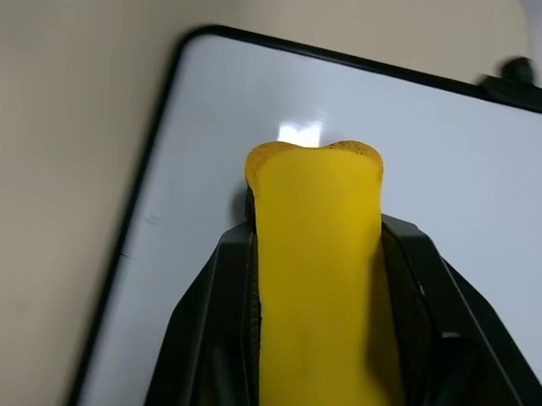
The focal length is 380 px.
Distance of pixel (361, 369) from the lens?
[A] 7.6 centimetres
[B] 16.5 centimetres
A

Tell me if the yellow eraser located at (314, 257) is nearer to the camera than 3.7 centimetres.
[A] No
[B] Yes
A

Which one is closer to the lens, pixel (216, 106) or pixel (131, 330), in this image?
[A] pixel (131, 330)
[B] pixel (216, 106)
A

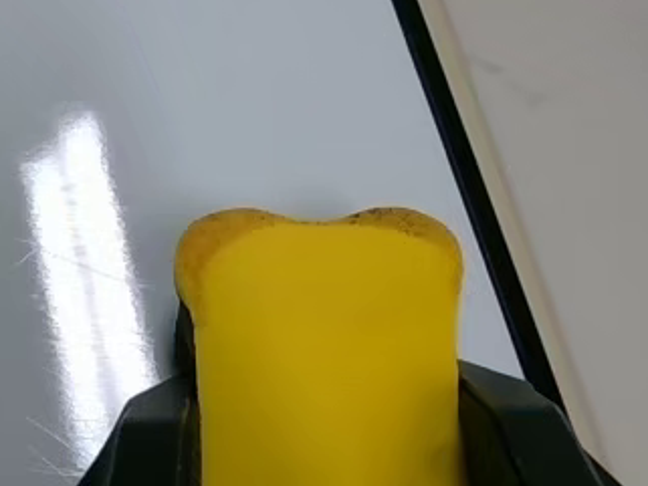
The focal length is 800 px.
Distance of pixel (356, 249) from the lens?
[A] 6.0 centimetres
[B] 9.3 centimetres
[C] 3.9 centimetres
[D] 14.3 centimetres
B

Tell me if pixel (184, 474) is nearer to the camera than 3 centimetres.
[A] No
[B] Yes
A

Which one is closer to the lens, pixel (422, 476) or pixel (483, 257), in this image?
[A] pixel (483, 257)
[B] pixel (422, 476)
B

